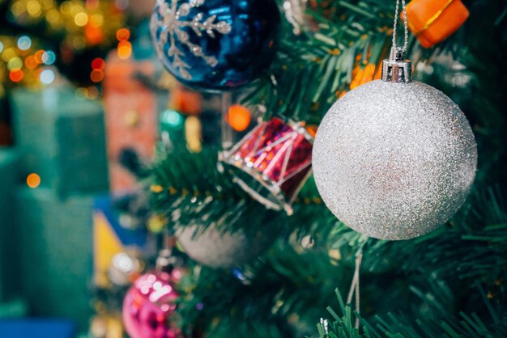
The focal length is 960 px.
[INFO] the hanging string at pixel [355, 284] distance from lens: 0.43 metres
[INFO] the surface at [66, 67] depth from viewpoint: 1.19 metres
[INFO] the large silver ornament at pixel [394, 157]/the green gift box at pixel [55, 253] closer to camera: the large silver ornament
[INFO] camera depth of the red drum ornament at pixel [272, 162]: 0.45 metres
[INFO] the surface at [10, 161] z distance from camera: 1.14 metres
